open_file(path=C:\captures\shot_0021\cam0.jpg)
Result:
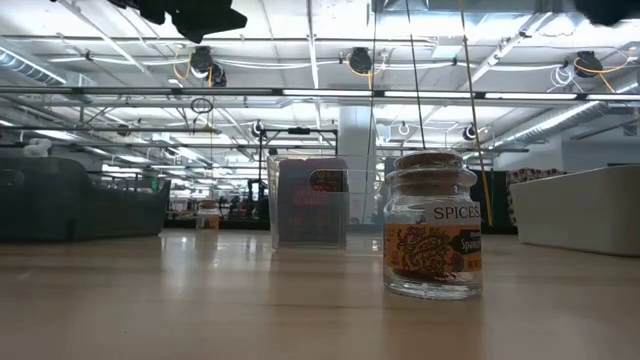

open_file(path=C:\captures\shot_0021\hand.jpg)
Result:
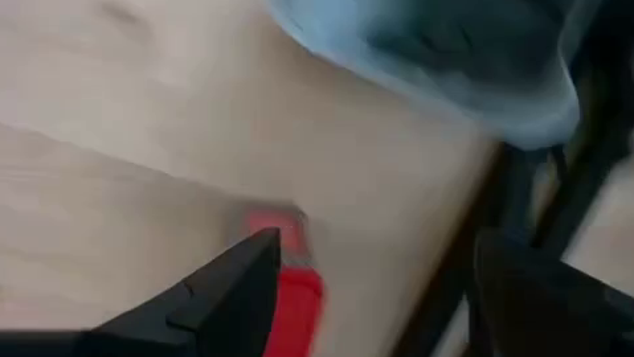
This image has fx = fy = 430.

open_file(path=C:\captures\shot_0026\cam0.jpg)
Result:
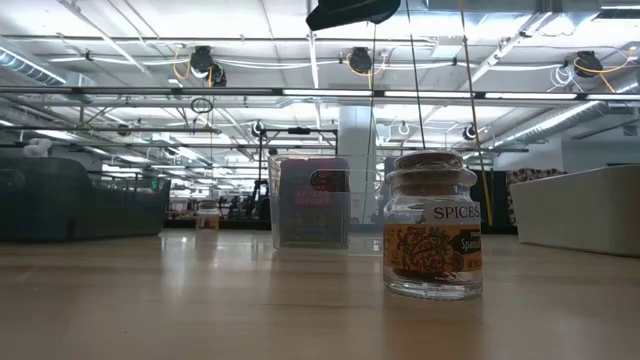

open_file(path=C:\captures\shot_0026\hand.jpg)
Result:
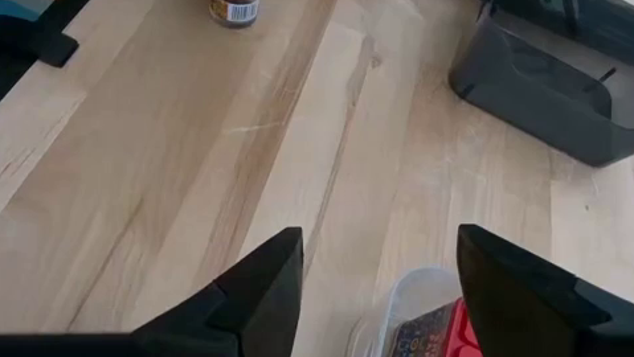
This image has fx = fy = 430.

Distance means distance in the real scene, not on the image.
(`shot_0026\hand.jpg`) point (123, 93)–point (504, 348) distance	310 millimetres
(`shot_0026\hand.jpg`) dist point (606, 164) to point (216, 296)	430 millimetres
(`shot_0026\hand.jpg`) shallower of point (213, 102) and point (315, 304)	point (315, 304)
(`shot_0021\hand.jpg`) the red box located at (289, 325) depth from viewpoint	189 millimetres
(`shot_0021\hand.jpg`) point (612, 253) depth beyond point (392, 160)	46 millimetres
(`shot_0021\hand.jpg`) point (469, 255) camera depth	275 millimetres
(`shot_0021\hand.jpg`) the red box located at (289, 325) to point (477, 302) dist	153 millimetres
